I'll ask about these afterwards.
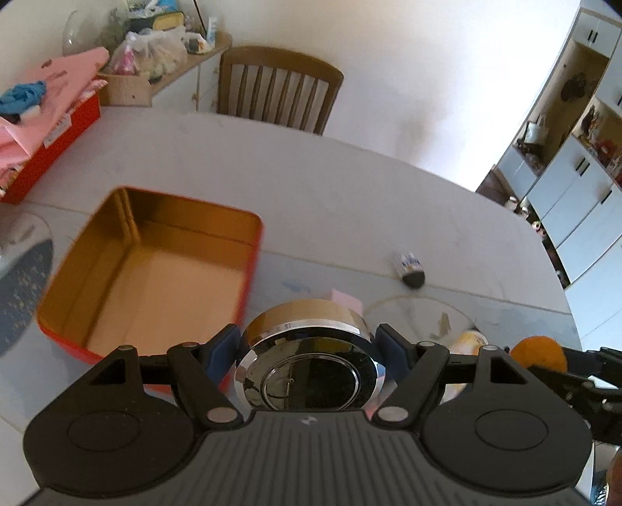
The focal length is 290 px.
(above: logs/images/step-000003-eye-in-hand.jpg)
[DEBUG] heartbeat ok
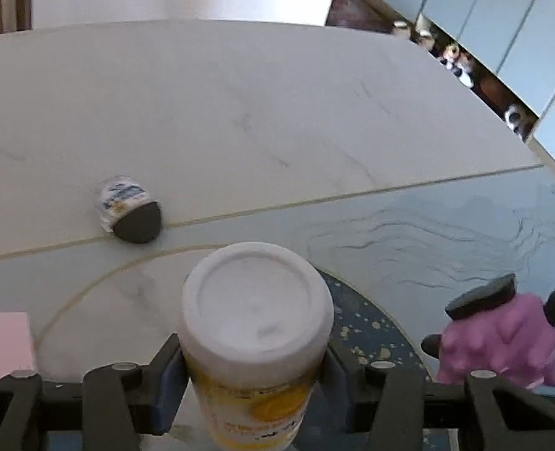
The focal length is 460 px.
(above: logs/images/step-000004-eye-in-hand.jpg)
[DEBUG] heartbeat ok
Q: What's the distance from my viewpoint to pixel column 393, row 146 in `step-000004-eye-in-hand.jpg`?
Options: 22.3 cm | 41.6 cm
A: 41.6 cm
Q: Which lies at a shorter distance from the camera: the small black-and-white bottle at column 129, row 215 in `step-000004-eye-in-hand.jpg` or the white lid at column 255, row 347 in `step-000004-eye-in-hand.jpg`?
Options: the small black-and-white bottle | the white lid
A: the white lid
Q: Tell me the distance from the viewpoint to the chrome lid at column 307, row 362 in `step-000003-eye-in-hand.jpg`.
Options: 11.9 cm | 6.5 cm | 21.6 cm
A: 11.9 cm
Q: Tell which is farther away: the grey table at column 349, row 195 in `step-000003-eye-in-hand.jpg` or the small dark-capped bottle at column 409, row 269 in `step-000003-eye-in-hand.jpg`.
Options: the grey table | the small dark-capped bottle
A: the grey table
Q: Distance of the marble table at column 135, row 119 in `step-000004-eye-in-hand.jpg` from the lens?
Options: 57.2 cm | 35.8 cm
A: 35.8 cm
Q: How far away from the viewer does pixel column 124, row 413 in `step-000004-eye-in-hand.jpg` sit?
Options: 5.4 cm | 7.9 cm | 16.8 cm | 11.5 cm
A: 7.9 cm
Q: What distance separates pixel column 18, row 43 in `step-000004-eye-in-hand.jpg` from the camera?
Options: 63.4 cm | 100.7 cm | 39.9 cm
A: 39.9 cm
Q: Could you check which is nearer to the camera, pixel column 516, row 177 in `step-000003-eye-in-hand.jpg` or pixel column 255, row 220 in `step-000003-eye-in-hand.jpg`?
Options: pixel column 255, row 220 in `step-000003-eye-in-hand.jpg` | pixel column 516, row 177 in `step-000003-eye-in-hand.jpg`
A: pixel column 255, row 220 in `step-000003-eye-in-hand.jpg`
